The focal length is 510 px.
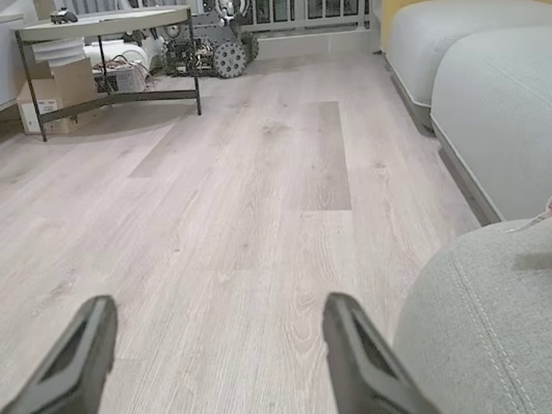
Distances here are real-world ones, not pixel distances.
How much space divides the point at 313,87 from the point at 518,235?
93.43 inches

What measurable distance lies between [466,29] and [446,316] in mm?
1516

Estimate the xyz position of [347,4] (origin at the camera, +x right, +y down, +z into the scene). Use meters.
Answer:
(0.506, -1.448, 3.876)

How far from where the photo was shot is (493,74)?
1.239 metres

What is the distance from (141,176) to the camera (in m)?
1.761

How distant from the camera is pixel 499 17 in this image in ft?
6.069

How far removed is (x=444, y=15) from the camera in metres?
2.025

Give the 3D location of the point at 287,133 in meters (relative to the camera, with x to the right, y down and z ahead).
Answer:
(0.042, -0.285, 2.084)

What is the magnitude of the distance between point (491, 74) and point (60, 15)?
1941 mm

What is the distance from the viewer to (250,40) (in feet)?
11.731

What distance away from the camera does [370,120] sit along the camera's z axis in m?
2.156

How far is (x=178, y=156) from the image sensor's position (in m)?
1.929

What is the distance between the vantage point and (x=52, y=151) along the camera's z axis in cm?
210.5

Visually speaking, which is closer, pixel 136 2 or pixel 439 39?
pixel 439 39

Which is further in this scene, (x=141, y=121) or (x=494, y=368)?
(x=141, y=121)

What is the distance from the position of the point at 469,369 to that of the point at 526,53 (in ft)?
3.468

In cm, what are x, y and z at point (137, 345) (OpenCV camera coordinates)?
(-25.5, 25.8, 93.1)

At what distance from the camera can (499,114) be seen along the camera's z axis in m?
1.120

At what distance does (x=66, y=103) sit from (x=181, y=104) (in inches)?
23.86

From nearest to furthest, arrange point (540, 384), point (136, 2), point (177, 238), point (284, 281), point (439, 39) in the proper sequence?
point (540, 384) → point (284, 281) → point (177, 238) → point (439, 39) → point (136, 2)

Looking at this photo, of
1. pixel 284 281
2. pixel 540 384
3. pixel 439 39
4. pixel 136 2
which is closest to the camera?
pixel 540 384

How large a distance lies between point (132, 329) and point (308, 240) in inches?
19.11

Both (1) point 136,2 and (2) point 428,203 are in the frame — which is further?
(1) point 136,2
